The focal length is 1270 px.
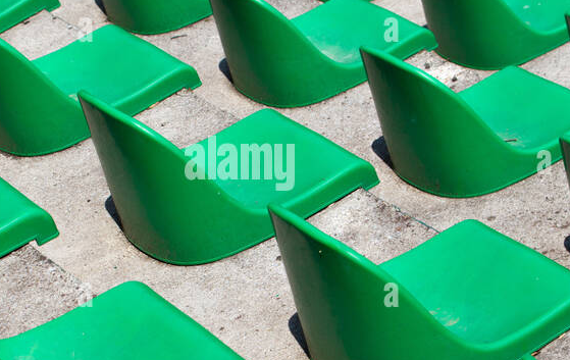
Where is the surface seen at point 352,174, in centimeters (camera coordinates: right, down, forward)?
(21, -2, 401)

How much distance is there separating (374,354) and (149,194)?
0.91 meters

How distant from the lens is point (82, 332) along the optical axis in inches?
132

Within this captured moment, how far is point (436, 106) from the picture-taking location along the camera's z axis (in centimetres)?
398

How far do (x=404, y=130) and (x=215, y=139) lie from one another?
2.05 ft

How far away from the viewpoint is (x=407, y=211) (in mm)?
4207

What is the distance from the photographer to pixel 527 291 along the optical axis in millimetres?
3502

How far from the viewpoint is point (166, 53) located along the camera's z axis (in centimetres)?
486

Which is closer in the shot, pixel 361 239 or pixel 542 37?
pixel 361 239

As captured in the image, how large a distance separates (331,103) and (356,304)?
1.78 meters

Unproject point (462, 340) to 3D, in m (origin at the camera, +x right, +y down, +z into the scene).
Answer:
(0.45, 0.41, 3.25)

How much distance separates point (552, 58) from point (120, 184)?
212cm

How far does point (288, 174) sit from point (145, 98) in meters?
0.79

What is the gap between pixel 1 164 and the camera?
4423mm

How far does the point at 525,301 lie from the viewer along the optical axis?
3474mm

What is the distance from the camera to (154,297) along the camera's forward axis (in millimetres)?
3432

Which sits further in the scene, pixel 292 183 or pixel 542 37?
pixel 542 37

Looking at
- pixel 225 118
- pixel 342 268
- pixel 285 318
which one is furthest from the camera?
pixel 225 118

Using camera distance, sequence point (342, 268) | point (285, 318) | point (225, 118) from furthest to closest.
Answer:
point (225, 118)
point (285, 318)
point (342, 268)

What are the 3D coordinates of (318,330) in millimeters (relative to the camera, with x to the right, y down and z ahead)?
(87, 393, 3299)

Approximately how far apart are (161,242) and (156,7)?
1.67 metres

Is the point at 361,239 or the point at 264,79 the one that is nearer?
the point at 361,239

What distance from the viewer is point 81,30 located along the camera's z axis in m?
5.25
